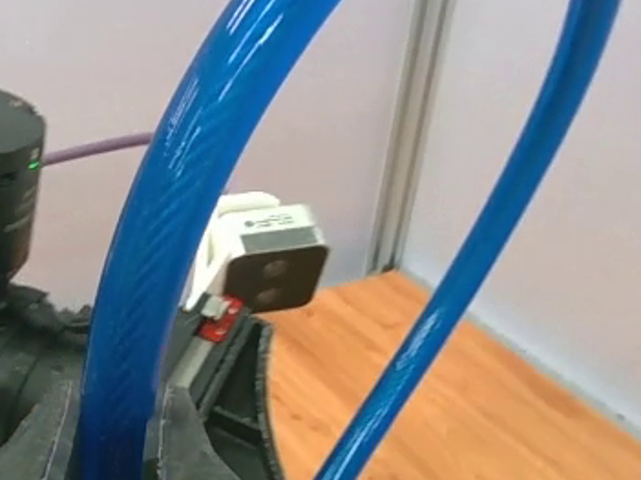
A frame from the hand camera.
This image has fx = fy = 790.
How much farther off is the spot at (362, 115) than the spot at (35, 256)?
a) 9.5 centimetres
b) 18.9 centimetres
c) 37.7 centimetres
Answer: b)
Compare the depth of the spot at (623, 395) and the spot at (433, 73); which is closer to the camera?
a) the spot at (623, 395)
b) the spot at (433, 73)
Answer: a)
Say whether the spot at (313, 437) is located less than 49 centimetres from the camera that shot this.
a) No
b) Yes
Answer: a)
